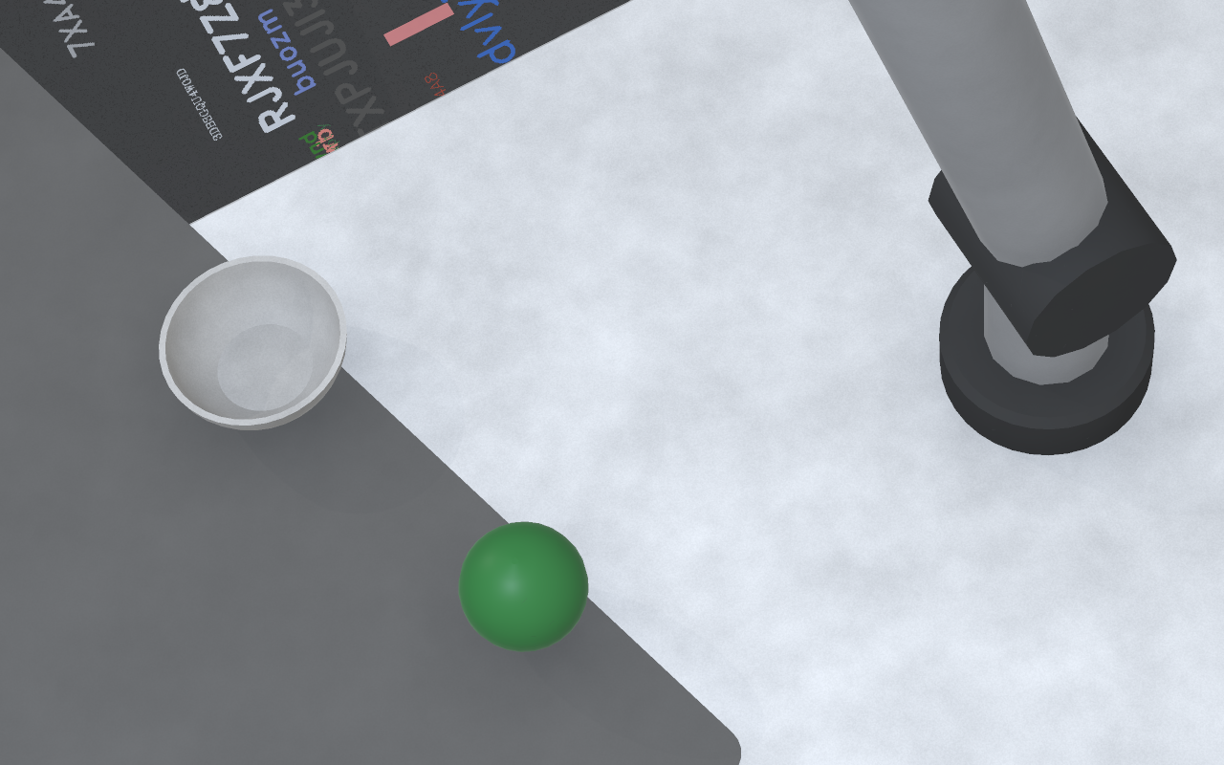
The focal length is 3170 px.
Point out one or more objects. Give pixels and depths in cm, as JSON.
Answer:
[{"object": "ball", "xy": [523, 586], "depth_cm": 135.6}]

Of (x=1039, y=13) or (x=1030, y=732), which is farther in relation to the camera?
(x=1039, y=13)

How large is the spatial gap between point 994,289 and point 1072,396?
0.100m

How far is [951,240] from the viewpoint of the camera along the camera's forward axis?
147.1 cm

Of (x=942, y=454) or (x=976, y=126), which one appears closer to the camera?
(x=976, y=126)

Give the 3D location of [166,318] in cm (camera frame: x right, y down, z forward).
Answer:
(-20.5, -2.9, 145.7)

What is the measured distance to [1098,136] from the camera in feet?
4.879

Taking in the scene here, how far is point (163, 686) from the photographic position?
141.2 centimetres

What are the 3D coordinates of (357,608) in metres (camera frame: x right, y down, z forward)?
(-0.114, 0.101, 1.419)

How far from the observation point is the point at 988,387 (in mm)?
1397

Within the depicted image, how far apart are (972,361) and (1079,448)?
6.3cm

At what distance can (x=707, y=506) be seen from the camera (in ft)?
4.671

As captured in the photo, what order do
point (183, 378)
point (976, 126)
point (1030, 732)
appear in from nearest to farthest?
point (976, 126)
point (1030, 732)
point (183, 378)

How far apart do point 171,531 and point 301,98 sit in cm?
124.9

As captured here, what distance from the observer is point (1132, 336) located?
1401mm

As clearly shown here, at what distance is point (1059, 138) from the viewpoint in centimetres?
120.4

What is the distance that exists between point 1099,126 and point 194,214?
4.143ft

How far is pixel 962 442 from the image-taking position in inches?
56.10
